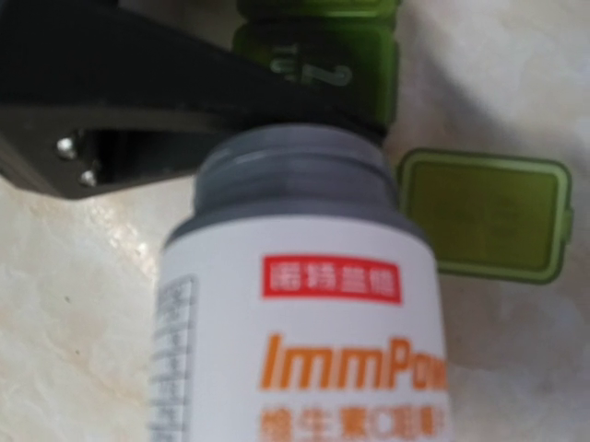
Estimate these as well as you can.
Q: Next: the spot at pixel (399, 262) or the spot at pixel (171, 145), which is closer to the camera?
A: the spot at pixel (399, 262)
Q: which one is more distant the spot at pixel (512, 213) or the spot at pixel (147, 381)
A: the spot at pixel (147, 381)
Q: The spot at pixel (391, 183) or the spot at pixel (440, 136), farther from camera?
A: the spot at pixel (440, 136)
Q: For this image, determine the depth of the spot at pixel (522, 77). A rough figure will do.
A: 0.12 m
